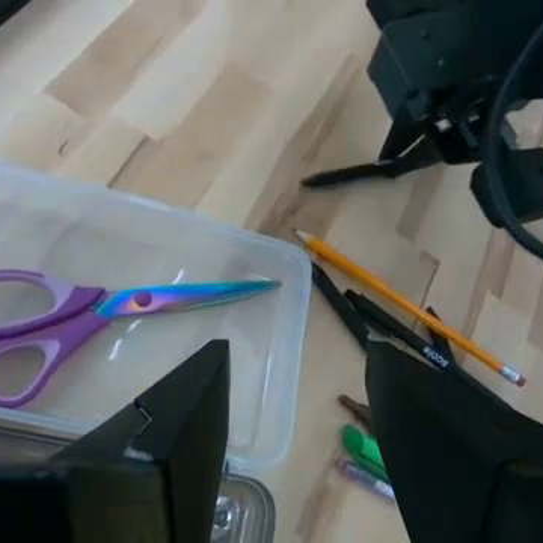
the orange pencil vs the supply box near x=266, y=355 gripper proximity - the supply box
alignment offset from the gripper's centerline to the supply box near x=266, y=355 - 0.3 cm to the left, 9.7 cm down
